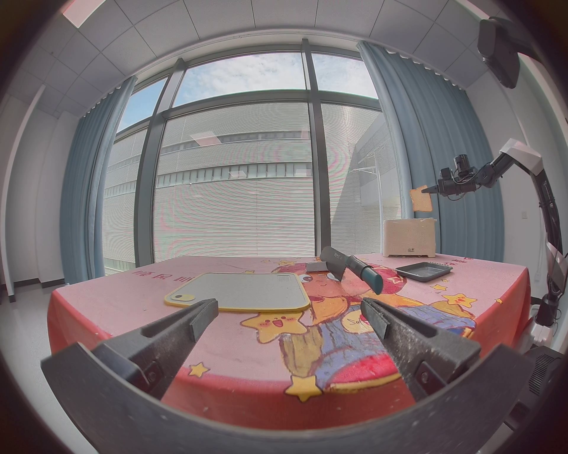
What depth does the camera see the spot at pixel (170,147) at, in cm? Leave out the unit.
104.5
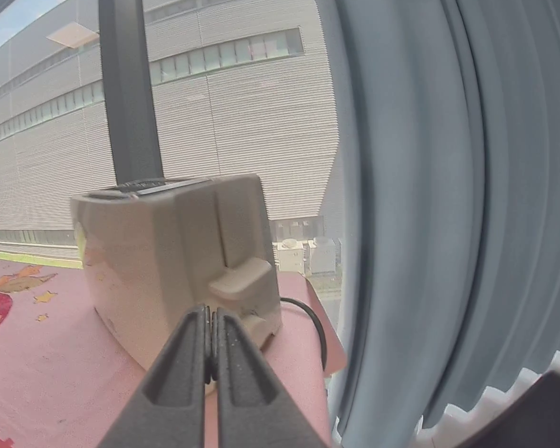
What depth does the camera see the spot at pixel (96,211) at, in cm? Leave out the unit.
15.1
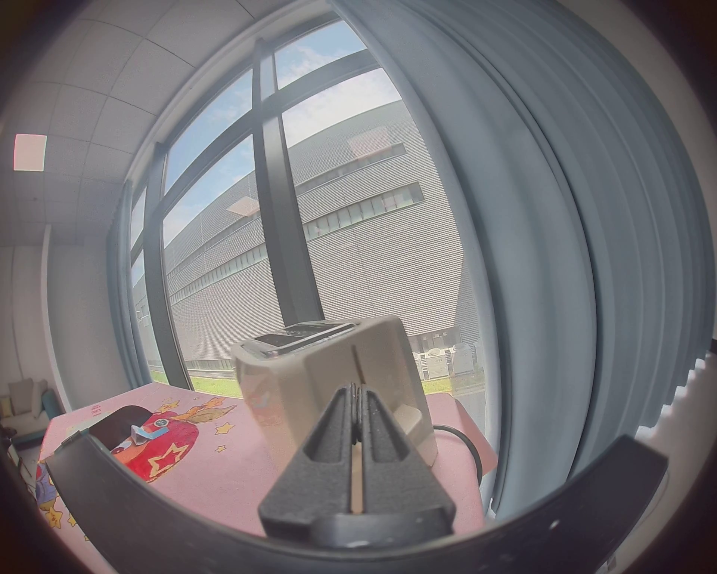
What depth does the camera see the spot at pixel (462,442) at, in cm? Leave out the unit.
15.3
